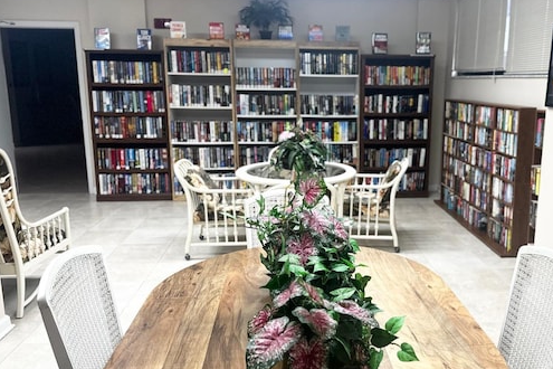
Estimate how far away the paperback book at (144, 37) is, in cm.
614.5
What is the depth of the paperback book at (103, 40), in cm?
612.1
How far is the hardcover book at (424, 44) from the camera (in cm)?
644.5
